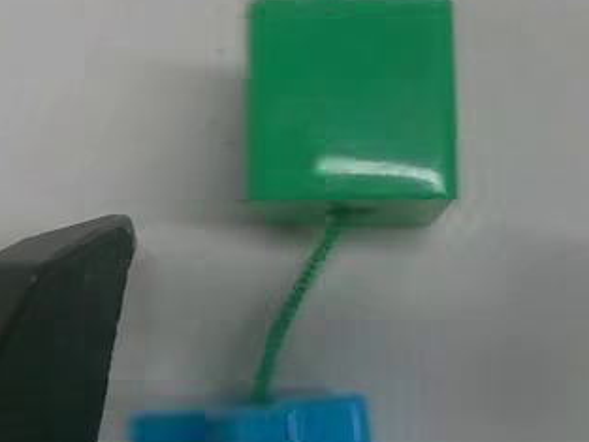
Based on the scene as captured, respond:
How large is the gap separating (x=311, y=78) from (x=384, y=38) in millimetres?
11

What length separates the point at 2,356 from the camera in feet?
0.22

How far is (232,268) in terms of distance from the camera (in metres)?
0.12

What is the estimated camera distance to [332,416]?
0.10 m

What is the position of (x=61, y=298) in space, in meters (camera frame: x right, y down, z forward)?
(-0.024, 0.008, 0.079)

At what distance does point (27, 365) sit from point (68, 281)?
12 millimetres

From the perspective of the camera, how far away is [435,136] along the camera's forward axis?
0.10 m

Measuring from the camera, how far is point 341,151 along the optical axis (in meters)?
0.10

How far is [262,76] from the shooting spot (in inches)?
3.89

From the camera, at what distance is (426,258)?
0.397 feet

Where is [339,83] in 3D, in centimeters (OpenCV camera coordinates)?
(0.6, -1.8, 9.8)

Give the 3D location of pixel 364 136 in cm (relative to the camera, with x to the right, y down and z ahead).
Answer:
(0.9, -1.1, 9.7)

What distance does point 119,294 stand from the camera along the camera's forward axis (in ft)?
0.32

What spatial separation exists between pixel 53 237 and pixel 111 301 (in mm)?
11

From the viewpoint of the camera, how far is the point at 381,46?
98mm
